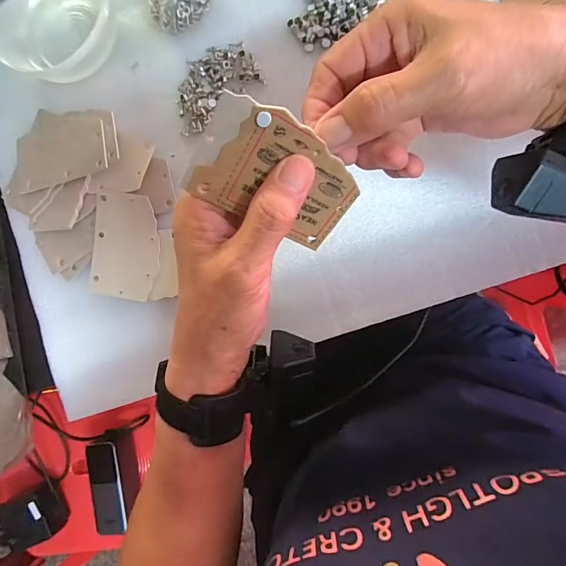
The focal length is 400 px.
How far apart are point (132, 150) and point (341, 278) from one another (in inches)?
7.66

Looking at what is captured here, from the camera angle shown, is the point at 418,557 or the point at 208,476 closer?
the point at 418,557

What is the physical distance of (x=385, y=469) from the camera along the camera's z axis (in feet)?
0.855

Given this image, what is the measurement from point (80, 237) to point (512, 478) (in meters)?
0.333

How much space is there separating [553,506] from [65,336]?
34.2 centimetres

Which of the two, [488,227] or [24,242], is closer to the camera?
[488,227]

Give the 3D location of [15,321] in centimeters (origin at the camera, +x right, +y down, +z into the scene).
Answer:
(-24.1, 3.4, 35.1)

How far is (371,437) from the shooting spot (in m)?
0.303

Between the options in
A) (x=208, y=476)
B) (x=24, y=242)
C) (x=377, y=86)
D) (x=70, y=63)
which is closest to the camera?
(x=377, y=86)

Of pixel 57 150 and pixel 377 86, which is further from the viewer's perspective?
pixel 57 150

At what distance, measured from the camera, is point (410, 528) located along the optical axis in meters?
0.211

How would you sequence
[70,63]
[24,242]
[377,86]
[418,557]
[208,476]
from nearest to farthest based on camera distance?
[377,86]
[418,557]
[208,476]
[70,63]
[24,242]

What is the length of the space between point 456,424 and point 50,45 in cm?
44.8

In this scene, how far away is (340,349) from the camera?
53.1 centimetres

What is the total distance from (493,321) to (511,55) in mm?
338

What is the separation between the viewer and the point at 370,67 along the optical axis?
19.5 centimetres

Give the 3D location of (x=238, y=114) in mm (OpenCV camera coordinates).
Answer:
(-21, -78, 180)

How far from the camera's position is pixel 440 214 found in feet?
1.003

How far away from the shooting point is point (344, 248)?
0.313 m

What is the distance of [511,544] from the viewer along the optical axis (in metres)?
0.186

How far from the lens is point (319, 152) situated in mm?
192

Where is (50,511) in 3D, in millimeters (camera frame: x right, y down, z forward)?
(-358, 348, 616)

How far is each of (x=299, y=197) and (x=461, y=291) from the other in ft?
0.573
